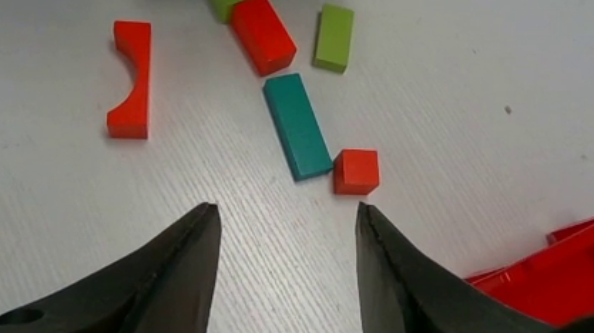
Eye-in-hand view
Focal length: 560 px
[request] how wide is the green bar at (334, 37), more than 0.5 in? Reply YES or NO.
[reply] YES.
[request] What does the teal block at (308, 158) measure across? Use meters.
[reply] 0.028 m.
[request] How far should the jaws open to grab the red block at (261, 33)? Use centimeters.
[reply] 3.2 cm.
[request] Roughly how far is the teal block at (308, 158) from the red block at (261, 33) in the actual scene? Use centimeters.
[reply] 9.5 cm.
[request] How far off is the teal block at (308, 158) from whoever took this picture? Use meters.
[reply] 0.384 m.
